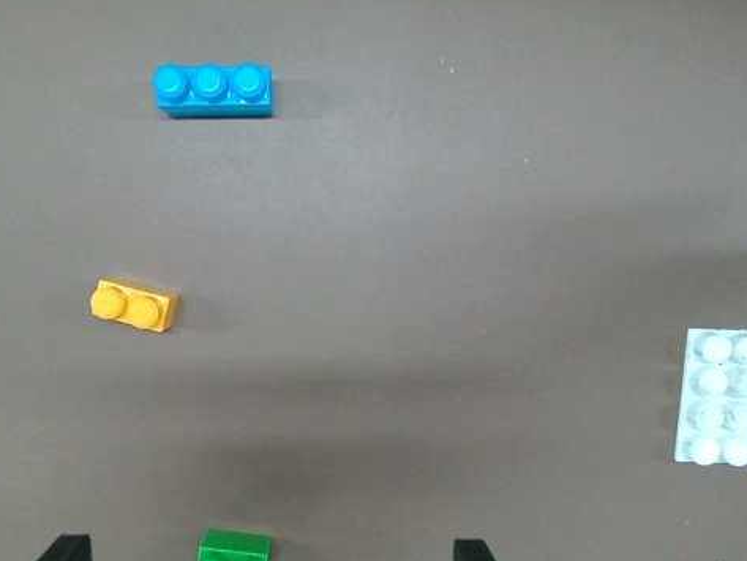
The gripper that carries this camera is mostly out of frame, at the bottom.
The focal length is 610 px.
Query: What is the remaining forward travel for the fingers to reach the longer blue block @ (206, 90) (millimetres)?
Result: 346 mm
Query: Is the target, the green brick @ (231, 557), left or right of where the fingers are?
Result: Left
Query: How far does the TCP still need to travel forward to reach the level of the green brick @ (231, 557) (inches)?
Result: 14.5 in
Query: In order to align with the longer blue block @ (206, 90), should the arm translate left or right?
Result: Left
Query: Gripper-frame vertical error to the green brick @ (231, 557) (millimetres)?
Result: 183 mm down
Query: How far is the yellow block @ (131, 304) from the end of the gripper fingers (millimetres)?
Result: 386 mm
